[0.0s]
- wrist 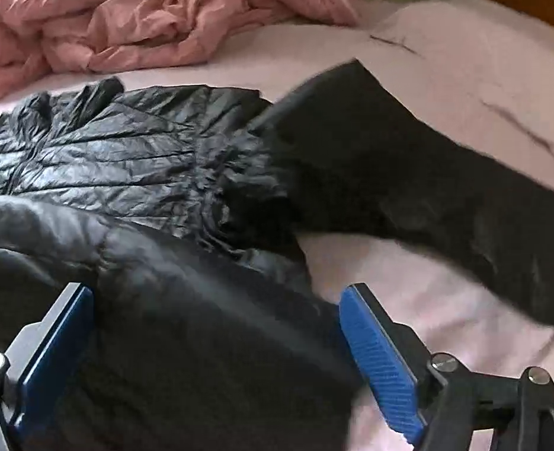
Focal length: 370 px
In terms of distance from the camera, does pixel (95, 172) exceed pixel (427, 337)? Yes
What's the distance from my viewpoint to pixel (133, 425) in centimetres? Roughly 12.4 cm
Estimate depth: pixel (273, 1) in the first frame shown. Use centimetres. Roughly 70.2 cm
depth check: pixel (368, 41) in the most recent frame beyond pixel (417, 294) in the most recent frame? Yes
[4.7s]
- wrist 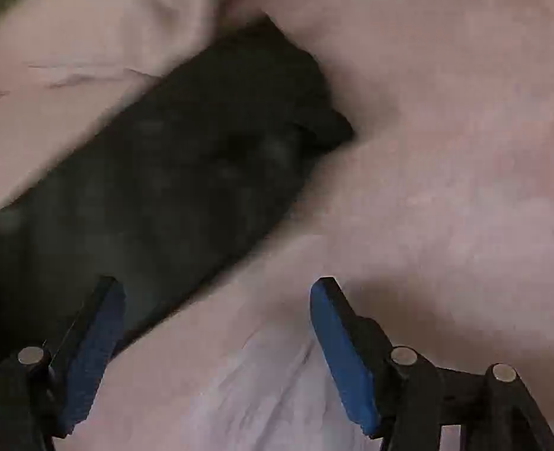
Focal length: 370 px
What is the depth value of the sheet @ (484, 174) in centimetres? Roughly 11.7 cm
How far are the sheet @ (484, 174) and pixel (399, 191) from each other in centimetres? Roughly 3.4 cm
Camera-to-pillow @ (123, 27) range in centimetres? Roughly 23.8 cm
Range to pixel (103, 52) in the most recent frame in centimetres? Roughly 26.8 cm
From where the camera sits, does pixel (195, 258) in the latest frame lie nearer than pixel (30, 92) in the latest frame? Yes
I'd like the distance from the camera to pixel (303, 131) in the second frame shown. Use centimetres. Roughly 15.0 cm
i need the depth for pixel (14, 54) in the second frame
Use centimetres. Roughly 36.9 cm
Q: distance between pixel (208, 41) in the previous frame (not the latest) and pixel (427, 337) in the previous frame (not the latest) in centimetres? Roughly 54.0 cm
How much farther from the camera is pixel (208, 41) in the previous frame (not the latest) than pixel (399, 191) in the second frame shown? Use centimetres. 40.8 cm
